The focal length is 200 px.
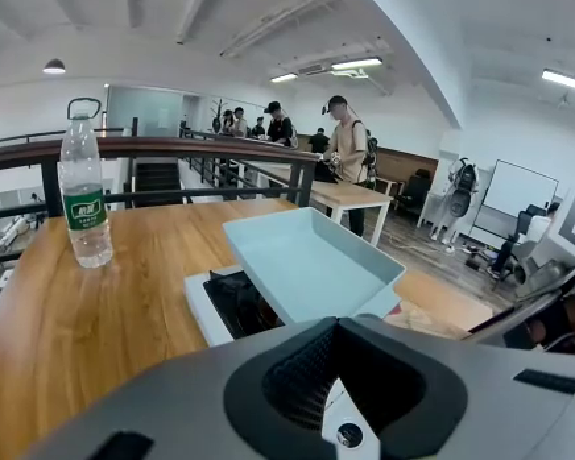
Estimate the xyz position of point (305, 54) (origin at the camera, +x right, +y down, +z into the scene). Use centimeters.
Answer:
(23.6, -432.5, 394.9)

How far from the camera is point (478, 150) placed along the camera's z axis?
244.0 centimetres

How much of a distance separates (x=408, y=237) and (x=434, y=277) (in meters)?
1.050

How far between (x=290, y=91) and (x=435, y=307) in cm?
746.8

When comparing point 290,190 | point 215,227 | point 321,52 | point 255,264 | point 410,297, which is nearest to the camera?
point 255,264

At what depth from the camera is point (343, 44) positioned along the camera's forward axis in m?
3.012

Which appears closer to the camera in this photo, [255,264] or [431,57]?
[255,264]

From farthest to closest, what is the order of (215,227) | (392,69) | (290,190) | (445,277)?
(392,69)
(445,277)
(290,190)
(215,227)

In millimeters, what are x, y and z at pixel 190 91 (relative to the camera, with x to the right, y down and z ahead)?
(-2850, -3742, 4778)

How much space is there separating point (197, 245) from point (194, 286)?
270mm

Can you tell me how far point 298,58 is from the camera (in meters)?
4.247

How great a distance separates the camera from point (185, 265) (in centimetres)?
45.0

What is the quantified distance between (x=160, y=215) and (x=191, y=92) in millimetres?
6029

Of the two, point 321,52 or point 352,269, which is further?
point 321,52

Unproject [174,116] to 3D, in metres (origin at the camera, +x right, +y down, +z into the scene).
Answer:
(-3.514, -3.302, 5.332)

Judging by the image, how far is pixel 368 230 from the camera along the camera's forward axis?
2.811 meters

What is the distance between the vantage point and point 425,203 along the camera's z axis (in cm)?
322.9

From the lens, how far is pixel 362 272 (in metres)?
0.262

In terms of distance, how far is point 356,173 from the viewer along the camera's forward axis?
6.420ft

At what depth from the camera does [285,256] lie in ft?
0.925

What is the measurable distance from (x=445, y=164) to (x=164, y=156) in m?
4.268

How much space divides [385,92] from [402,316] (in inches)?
210.97

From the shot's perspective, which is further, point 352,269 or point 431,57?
point 431,57
